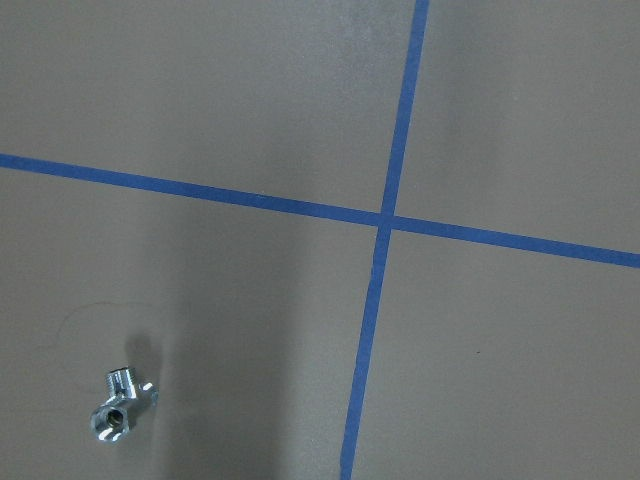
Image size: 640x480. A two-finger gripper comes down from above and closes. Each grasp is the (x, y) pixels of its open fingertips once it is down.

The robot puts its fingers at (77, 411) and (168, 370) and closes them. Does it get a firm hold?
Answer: Yes

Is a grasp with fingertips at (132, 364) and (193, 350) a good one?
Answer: No

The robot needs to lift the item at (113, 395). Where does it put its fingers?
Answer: [[94, 406], [154, 389]]

